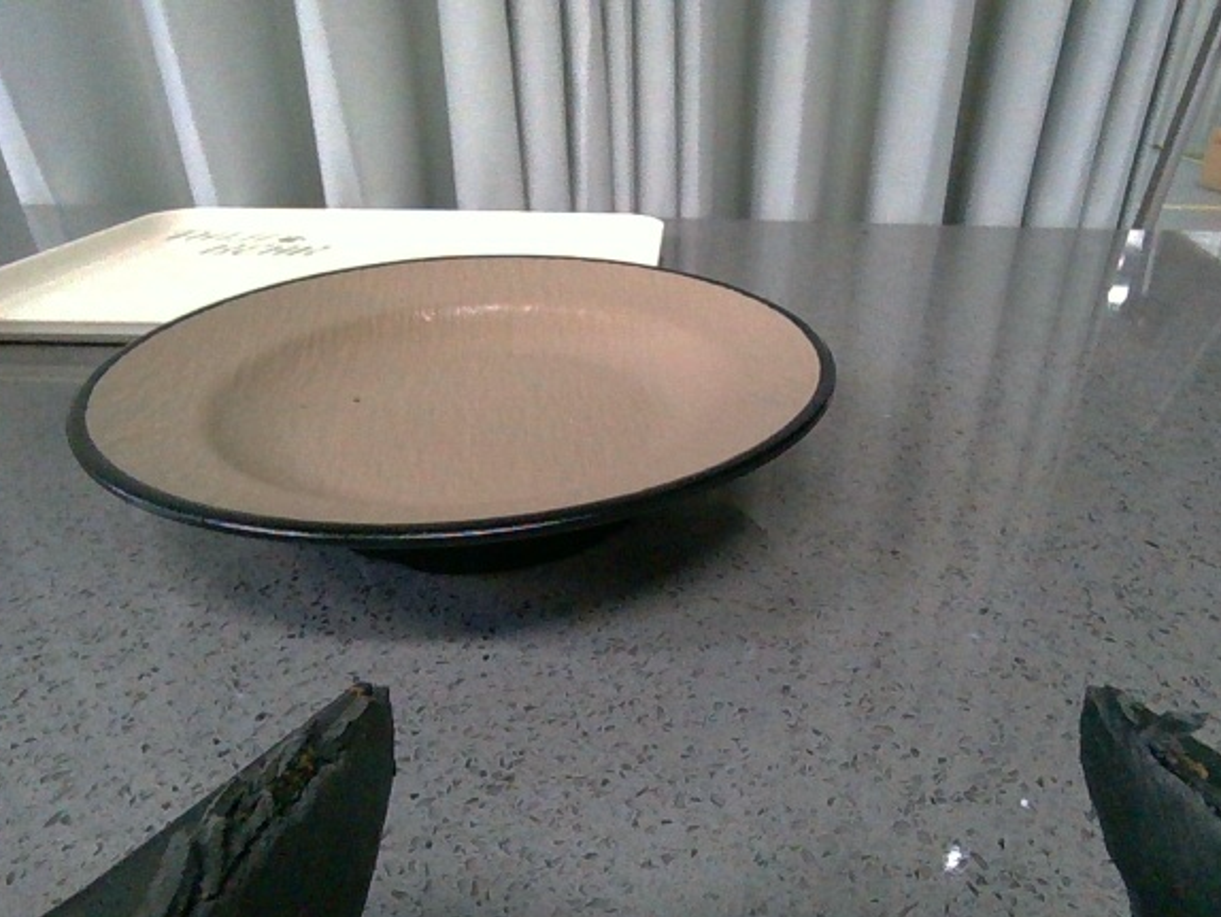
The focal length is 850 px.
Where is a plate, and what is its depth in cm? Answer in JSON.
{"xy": [486, 398], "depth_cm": 31.0}
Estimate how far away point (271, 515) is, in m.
0.189
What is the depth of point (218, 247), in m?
0.583
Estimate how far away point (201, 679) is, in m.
0.206
